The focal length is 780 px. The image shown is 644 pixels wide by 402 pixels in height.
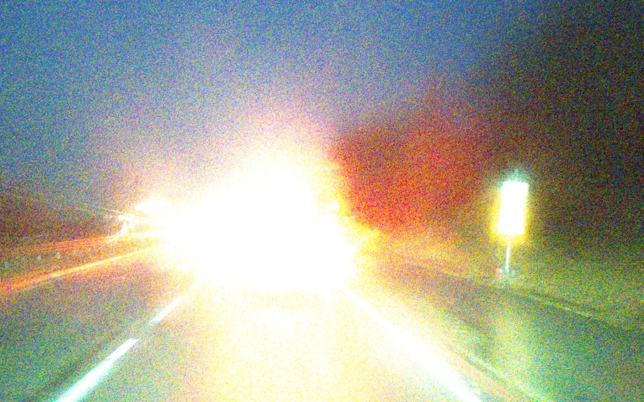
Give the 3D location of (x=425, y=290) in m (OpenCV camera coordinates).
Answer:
(1.99, 1.65, 14.98)

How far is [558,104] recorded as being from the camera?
21348mm

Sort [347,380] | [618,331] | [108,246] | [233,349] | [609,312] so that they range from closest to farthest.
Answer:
1. [347,380]
2. [233,349]
3. [618,331]
4. [609,312]
5. [108,246]

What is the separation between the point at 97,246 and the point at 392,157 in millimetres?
31564

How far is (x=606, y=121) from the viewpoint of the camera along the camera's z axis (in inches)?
782

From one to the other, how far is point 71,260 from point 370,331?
13959 millimetres

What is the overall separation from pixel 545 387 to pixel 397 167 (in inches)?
2003

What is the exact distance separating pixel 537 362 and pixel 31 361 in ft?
16.9

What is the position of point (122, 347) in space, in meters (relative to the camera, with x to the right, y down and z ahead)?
(-2.30, 1.62, 8.88)

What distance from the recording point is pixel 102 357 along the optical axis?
810cm

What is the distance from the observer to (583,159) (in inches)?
796

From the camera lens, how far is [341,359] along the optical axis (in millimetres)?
8323

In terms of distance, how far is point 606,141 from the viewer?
19.8 m

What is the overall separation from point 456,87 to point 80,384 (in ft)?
50.3

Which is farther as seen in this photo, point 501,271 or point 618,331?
point 501,271

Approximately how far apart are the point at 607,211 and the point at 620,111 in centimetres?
256

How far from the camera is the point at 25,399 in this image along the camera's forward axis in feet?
20.6

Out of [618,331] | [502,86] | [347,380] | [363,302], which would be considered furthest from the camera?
[502,86]

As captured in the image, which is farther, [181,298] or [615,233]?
[615,233]

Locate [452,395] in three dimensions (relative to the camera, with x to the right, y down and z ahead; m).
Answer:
(1.17, 1.65, 6.88)

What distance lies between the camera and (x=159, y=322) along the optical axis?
11.1 m

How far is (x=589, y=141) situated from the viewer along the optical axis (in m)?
20.1

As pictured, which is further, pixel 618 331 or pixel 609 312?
pixel 609 312
